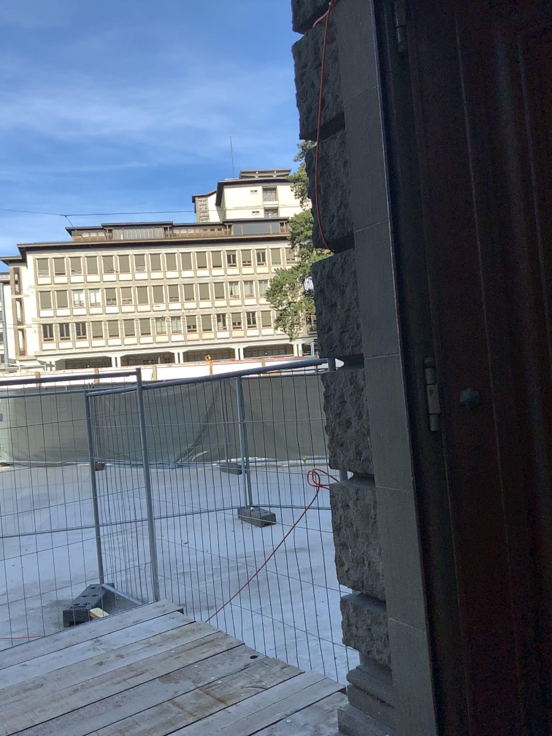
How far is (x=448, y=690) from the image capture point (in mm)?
1915

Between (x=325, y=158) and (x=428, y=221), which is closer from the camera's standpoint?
(x=428, y=221)

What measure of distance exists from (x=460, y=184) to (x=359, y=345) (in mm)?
802

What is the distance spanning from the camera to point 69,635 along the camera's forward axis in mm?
4113

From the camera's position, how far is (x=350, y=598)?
2689mm

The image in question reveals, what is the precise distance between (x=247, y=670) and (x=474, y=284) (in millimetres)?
2663

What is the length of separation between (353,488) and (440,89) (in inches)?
62.2

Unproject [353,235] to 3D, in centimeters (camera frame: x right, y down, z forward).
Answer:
(32, -50, 245)

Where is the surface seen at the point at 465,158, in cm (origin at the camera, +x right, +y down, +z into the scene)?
(57, -61, 184)

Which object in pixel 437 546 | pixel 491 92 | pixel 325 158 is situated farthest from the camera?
pixel 325 158

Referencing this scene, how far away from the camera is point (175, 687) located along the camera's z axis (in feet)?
10.8

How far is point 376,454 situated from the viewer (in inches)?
95.7

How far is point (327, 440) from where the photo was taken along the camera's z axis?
2.69m

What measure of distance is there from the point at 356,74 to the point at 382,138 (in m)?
0.40

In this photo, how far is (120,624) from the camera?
13.8 feet

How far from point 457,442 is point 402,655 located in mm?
1011

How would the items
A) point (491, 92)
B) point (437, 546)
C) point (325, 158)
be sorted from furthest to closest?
point (325, 158), point (437, 546), point (491, 92)

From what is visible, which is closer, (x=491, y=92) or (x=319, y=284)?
(x=491, y=92)

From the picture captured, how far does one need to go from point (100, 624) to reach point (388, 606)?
2595 millimetres

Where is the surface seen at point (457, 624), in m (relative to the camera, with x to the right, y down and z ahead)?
(0.56, 0.81, 1.88)

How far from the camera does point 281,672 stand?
133 inches

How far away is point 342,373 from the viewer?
255cm

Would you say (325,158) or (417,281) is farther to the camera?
(325,158)
